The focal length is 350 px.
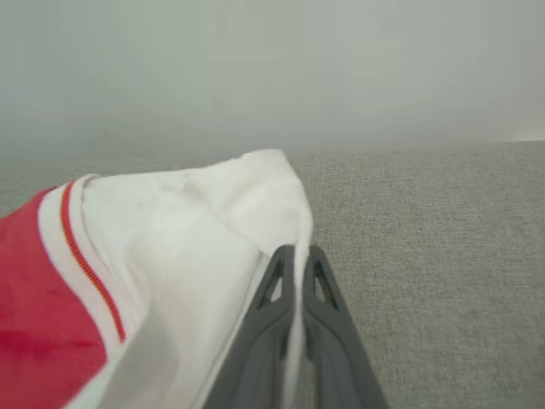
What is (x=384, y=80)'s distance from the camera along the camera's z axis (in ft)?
1.18

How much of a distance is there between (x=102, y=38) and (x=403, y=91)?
1.023ft

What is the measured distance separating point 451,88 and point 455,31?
0.06 metres

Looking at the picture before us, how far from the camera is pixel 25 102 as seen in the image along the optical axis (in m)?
0.44

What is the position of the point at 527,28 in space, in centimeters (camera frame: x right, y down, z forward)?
(23.1, -16.1, 29.8)

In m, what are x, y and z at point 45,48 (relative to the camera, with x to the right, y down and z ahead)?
(-0.235, -0.162, 0.379)

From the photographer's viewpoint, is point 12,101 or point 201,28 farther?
point 12,101

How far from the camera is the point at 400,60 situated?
13.36 inches

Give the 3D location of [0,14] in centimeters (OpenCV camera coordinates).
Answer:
(-26.7, -18.7, 35.7)

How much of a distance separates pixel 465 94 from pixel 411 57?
0.254ft

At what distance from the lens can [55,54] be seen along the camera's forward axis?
0.38 metres

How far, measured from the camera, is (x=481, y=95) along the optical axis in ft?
1.17

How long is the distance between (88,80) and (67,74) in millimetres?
22

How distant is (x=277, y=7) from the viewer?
31.8cm

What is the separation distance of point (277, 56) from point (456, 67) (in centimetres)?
17.9

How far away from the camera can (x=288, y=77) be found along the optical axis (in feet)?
1.21

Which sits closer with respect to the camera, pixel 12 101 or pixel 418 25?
pixel 418 25

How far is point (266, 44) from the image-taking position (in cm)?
34.5

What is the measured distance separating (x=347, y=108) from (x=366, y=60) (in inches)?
2.32

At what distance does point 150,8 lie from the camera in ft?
1.10
